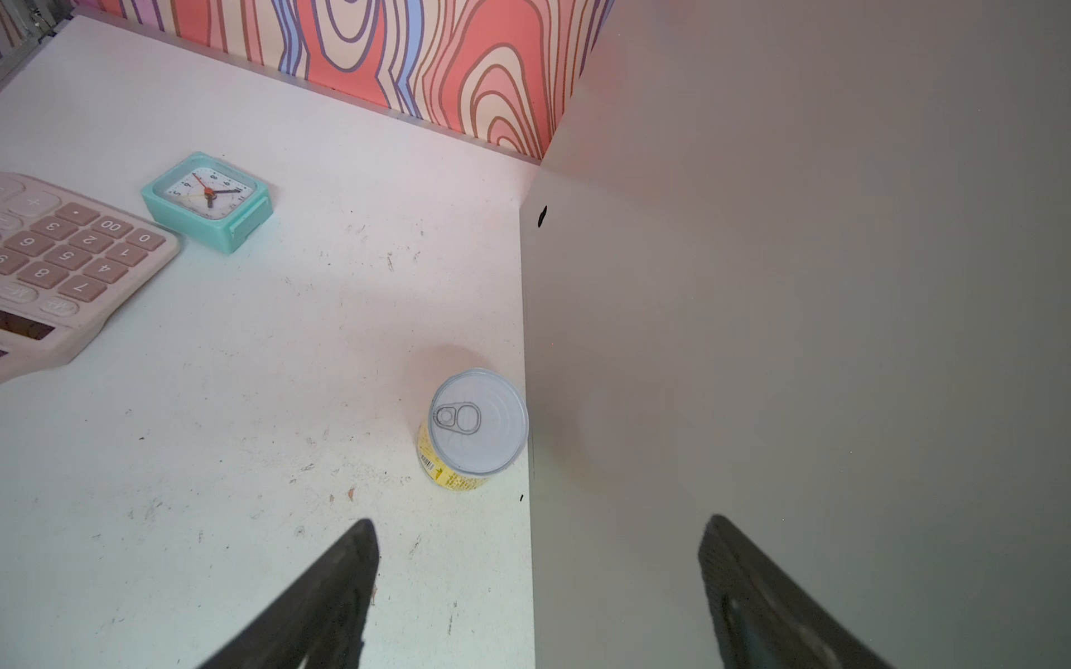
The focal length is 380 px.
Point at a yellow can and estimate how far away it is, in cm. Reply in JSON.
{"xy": [474, 430], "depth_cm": 26.7}
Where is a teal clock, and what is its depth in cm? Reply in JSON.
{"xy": [206, 200], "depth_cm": 30.0}
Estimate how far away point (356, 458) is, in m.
0.284
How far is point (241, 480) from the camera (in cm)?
25.2
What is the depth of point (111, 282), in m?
0.257
